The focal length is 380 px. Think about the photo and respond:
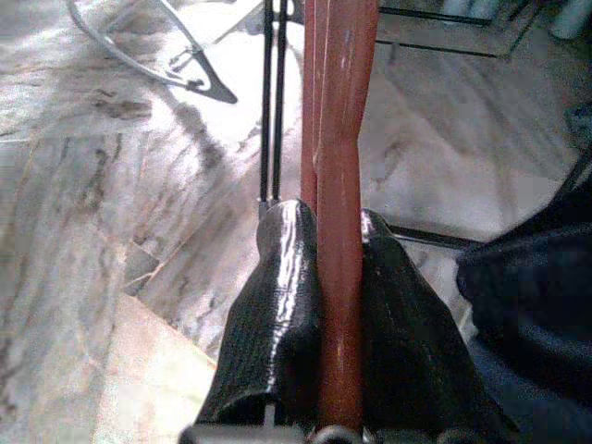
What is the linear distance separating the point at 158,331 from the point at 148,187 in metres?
0.345

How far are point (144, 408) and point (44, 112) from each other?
31.77 inches

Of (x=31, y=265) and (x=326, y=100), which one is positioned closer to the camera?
(x=326, y=100)

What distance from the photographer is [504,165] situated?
0.919 metres

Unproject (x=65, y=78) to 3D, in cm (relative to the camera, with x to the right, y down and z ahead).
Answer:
(-65.2, -39.7, 105.4)

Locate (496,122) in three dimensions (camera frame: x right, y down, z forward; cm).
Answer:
(51.6, -25.1, 97.3)

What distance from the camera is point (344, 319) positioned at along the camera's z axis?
62mm

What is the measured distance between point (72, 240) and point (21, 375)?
0.280 m

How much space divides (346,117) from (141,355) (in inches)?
31.13

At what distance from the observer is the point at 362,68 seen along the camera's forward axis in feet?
0.215

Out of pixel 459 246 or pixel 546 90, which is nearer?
pixel 459 246

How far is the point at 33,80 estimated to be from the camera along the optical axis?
1050mm

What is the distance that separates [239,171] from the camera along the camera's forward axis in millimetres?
917

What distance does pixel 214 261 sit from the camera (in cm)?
81.9

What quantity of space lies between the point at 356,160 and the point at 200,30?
1240 mm

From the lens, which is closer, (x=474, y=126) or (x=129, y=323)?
(x=129, y=323)

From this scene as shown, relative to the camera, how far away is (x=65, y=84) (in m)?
1.044

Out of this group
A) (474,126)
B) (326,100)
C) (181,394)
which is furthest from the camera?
(474,126)

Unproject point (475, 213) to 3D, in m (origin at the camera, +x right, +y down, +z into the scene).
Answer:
(0.412, -0.014, 0.866)

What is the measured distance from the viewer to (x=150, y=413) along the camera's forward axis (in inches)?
27.16

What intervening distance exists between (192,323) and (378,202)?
19.22 inches

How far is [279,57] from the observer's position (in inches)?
24.25

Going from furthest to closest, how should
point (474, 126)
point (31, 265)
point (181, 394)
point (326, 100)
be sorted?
point (474, 126) > point (31, 265) > point (181, 394) > point (326, 100)
